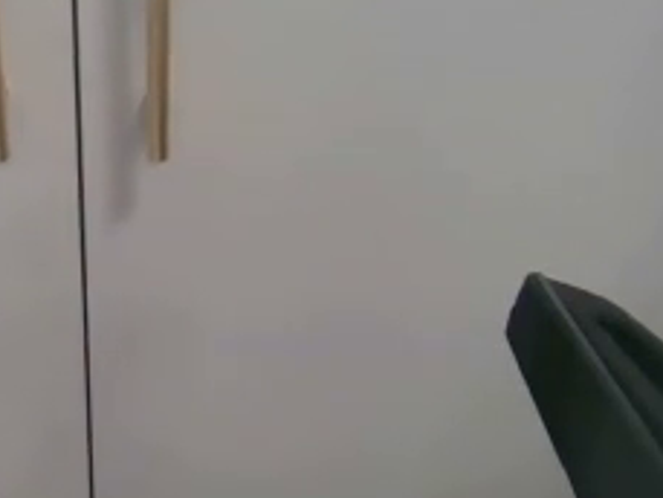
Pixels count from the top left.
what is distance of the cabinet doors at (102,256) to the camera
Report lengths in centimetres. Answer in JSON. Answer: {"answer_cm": 53.0}
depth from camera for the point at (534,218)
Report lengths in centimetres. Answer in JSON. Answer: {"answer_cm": 57.2}
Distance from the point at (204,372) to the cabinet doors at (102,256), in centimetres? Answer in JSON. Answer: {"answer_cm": 10.5}
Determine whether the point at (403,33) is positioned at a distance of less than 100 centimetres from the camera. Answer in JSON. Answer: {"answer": true}
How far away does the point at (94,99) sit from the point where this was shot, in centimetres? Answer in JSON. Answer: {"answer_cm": 48.4}
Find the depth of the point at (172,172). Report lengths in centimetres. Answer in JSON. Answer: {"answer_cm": 51.4}
